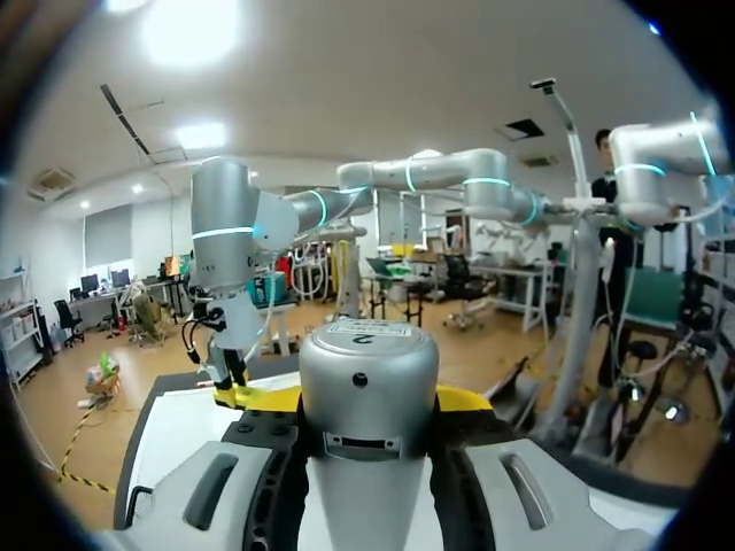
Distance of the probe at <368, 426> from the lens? 68 mm
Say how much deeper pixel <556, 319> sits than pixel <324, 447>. 2480 mm
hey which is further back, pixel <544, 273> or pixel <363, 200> Pixel <544, 273>
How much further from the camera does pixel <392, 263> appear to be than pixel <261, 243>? 4510 mm
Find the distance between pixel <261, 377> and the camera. 538 mm
